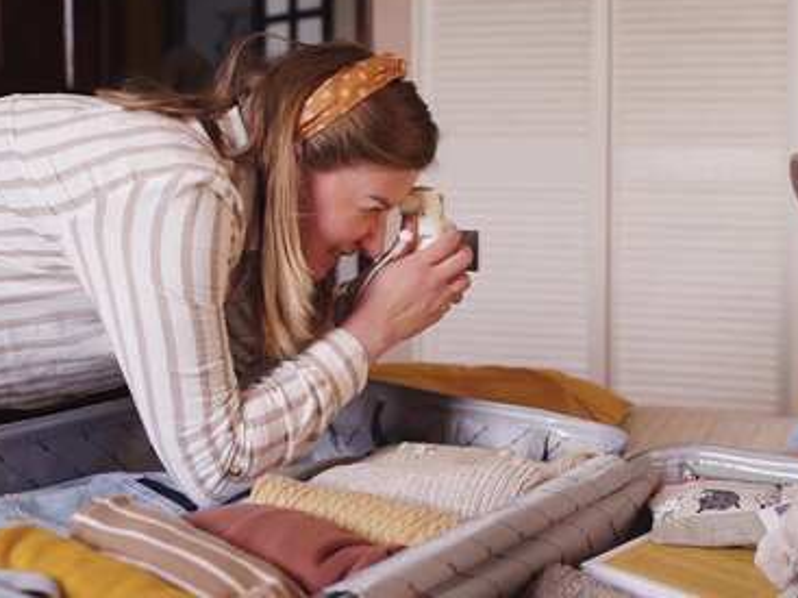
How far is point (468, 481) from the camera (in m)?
1.085
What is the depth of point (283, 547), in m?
0.867
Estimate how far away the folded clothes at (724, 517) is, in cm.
96.4
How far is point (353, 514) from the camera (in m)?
0.971
